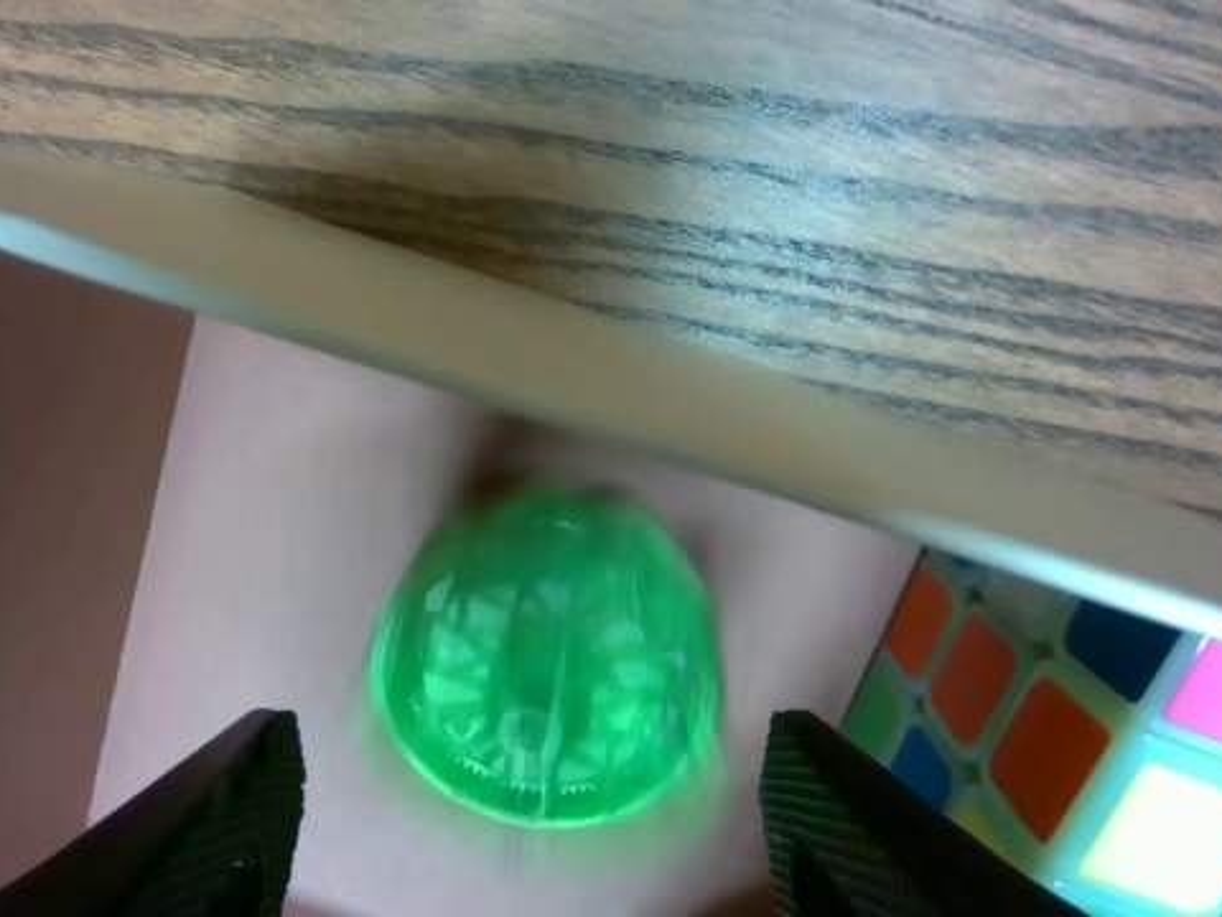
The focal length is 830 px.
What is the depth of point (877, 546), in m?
0.14
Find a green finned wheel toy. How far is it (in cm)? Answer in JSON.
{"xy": [543, 650], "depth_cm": 12.6}
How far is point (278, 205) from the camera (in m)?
0.14
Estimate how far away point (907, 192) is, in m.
0.13
